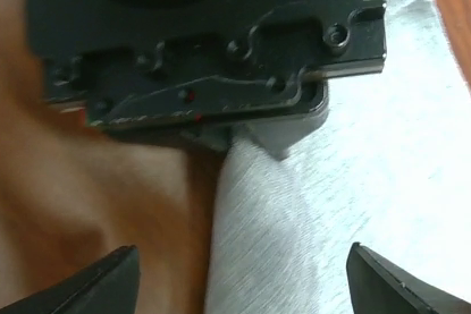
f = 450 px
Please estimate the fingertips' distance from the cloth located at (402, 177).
Distance is 13 cm.
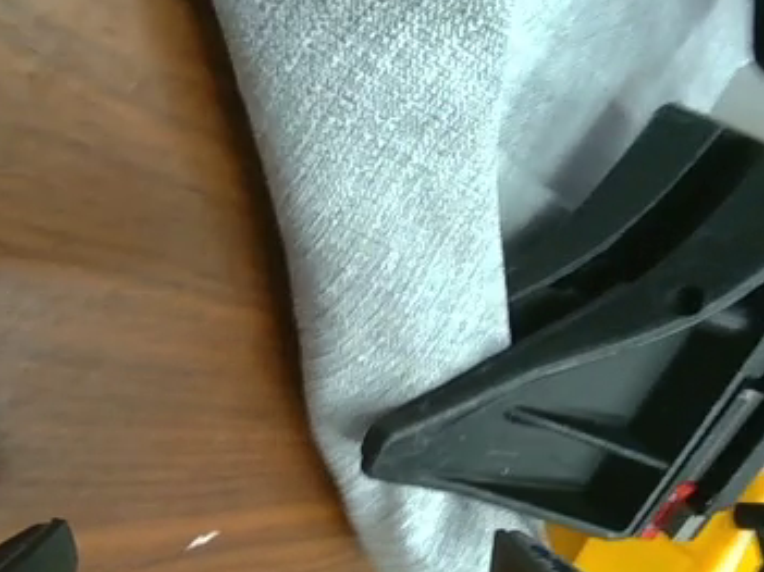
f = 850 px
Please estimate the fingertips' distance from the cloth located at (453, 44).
Distance is 9 cm.
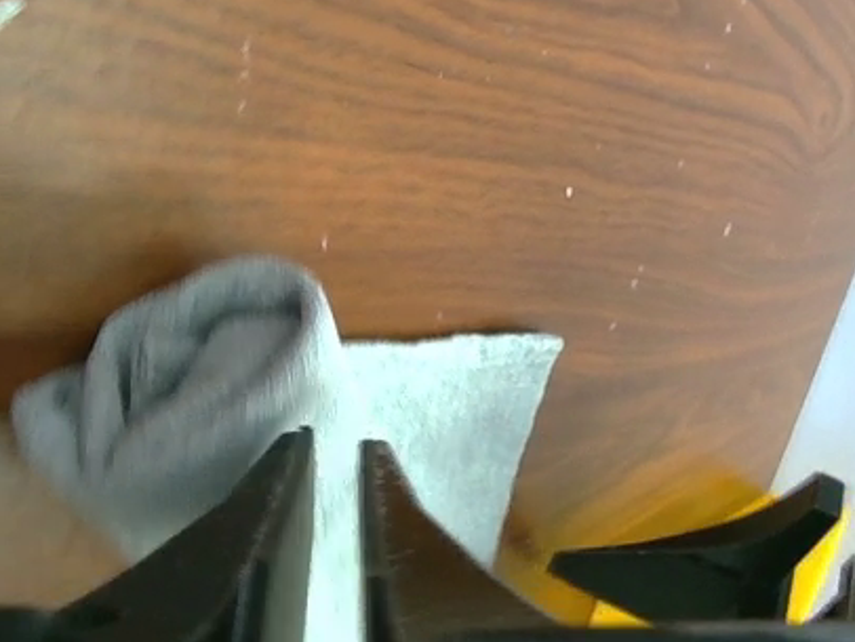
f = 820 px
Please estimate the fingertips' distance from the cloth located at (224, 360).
Distance is 3 cm.
